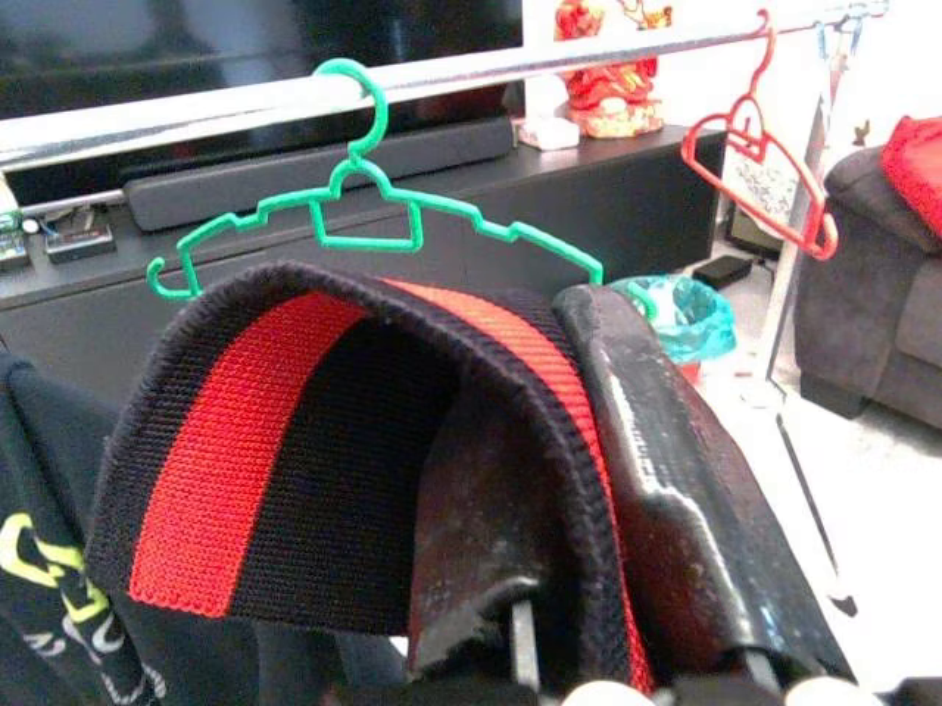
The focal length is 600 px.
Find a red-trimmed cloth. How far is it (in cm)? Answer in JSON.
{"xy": [910, 161], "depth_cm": 94.6}
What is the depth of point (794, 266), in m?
0.80
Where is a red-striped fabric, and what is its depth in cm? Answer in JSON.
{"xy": [208, 493], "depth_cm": 7.7}
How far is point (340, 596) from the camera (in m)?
0.09
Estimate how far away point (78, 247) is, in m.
0.90
